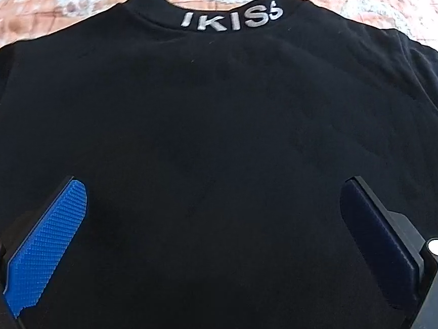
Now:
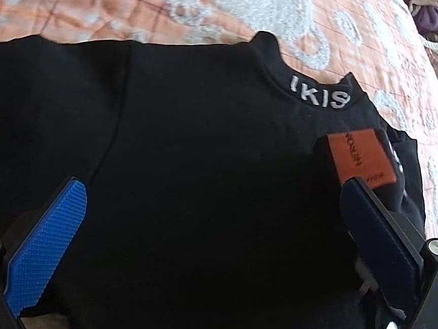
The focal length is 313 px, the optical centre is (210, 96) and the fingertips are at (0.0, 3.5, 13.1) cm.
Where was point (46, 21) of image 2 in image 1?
out of view
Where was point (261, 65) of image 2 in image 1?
[138, 16]
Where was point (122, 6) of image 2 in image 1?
[24, 23]
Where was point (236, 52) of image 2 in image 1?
[109, 15]
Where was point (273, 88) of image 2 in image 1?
[158, 30]
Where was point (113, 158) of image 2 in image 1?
out of view
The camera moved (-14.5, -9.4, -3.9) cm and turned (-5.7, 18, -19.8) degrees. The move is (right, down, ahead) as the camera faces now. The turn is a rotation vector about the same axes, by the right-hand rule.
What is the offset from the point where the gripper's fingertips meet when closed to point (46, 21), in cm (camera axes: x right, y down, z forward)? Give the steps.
Match in image 1: out of view, so can't triangulate
Depth ≈ 19.0 cm
Right of the camera ≈ -11.3 cm
Down from the camera ≈ -5.1 cm
Offset = (right, down, depth) − fingertips = (-11.3, -5.1, 19.0) − (0.0, 3.5, 13.1) = (-11.3, -8.6, 5.9) cm
Between the fingers? no
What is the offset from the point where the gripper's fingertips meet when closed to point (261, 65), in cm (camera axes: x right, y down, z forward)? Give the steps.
Match in image 1: (138, 16)
Lens distortion: small
Corrected for the turn = (138, 16) rotated by (5.7, -18, 19.8) degrees = (64, -71)
Shift in x = 64 − 261 = -197 px
Pixels from centre = 64 − 210 = -146 px
Depth = (focal length × move right − pixels from centre × move ahead) / shift = (313 × (-14.5) − (-146) × (-3.9)) / (-197) = (-4538.5 − 569.4) / (-197) = -5107.9 / (-197) = 25.9 cm
Right of the camera = (x − centre x) × depth / focal length = (261 − 210) × 25.9 / 313 = 4.2 cm
Down from the camera = (y − centre y) × depth / focal length = (65 − 96) × 25.9 / 313 = -2.6 cm
Offset = (right, down, depth) − fingertips = (4.2, -2.6, 25.9) − (0.0, 3.5, 13.1) = (4.2, -6.1, 12.8) cm
Between the fingers? no
